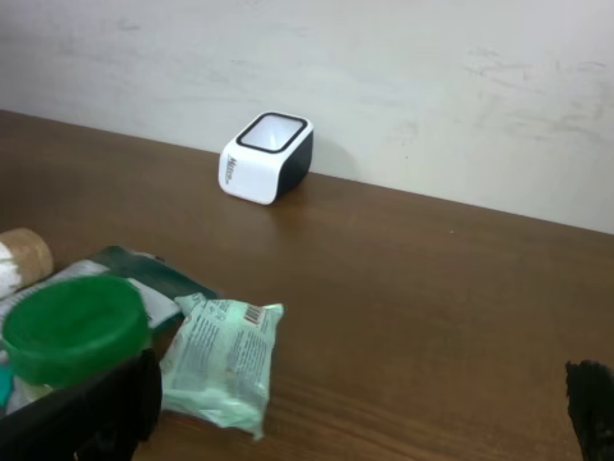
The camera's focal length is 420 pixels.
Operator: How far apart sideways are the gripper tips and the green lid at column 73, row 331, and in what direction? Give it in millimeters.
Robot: 147 mm to the left
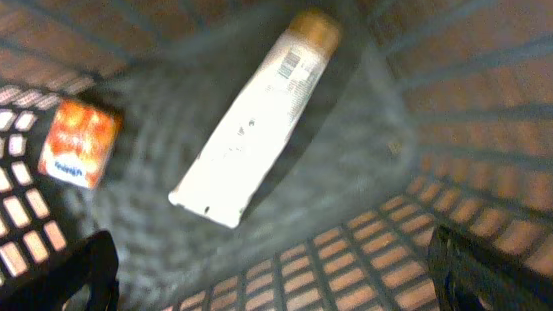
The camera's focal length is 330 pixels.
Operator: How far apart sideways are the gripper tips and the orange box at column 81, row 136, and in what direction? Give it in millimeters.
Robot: 180 mm to the left
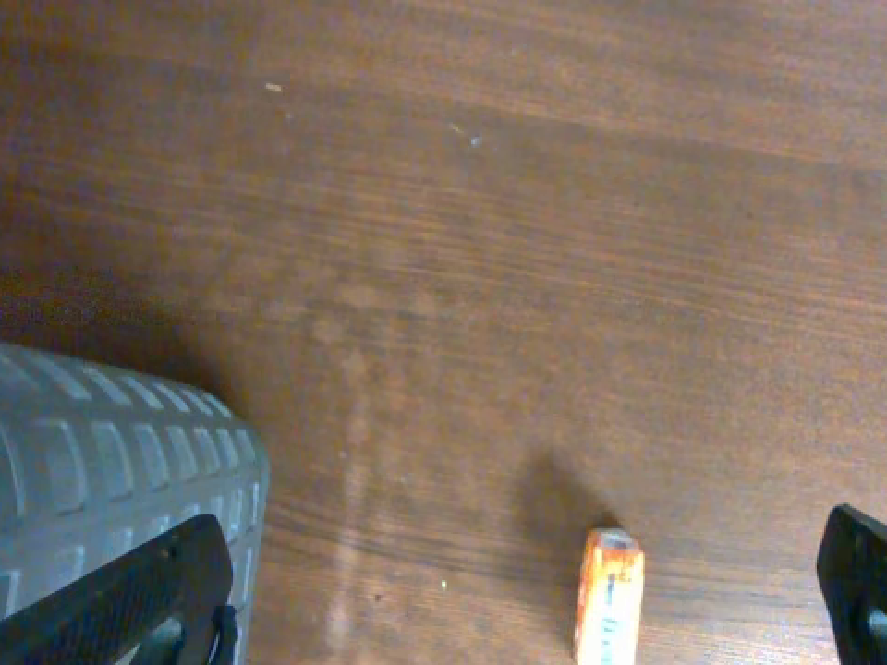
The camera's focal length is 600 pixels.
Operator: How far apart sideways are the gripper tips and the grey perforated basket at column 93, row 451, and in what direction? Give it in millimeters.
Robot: 121 mm to the left
